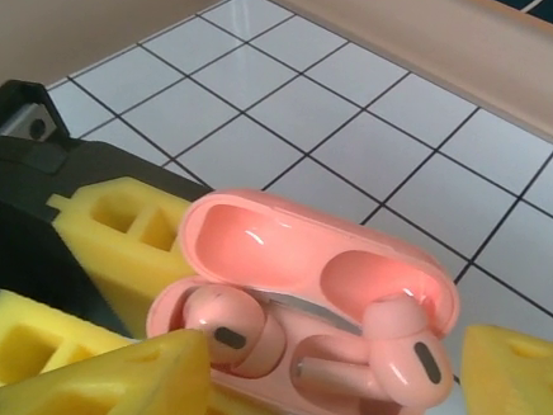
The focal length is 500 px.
Input: To place the earbud at (x=407, y=369) at the lid at (x=258, y=240), which direction across the image would it travel, left or right?
Output: left
Input: To bring the earbud at (x=407, y=369) over to the lid at (x=258, y=240), does the robot need to move it down or up in the image?
Output: up
